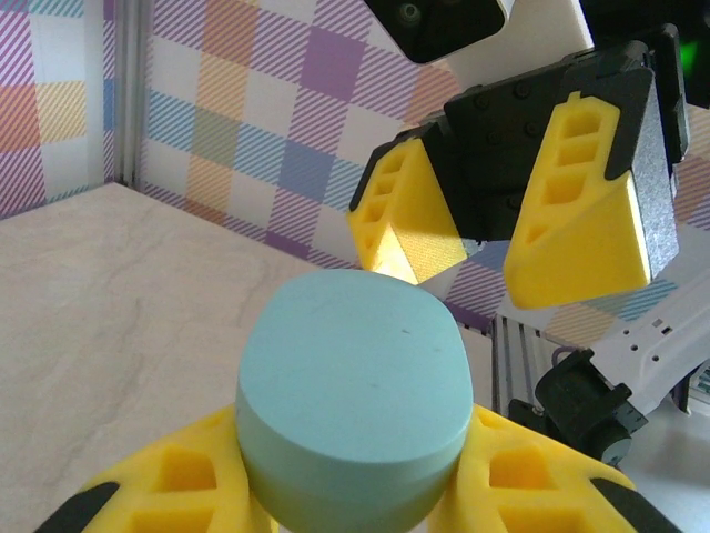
Relative to the camera, the case at (355, 400) sits at a depth of 6.3 cm.
Looking through the camera, the surface at (517, 402) is about 55.9 cm away.
The distance from the camera to the surface at (571, 413) is 40.6 cm.
The surface at (296, 300) has a depth from the camera of 8.4 cm.
Of the surface at (314, 353) and the surface at (101, 170), the one in front from the camera's view is the surface at (314, 353).
The surface at (88, 290) is at a depth of 52.7 cm.
The range from the camera to the surface at (418, 351) is 7.3 cm.
From the surface at (517, 402) to the case at (355, 400) it is 56.3 cm.
